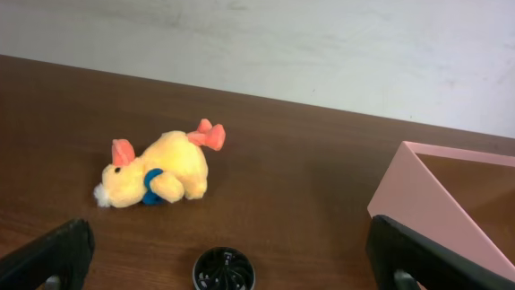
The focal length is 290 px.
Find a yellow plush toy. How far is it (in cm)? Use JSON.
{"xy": [158, 177], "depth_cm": 30.0}
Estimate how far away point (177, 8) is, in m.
0.55
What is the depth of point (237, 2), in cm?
53.1
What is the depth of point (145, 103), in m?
0.52
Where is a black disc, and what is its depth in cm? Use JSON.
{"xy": [224, 271], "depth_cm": 23.7}
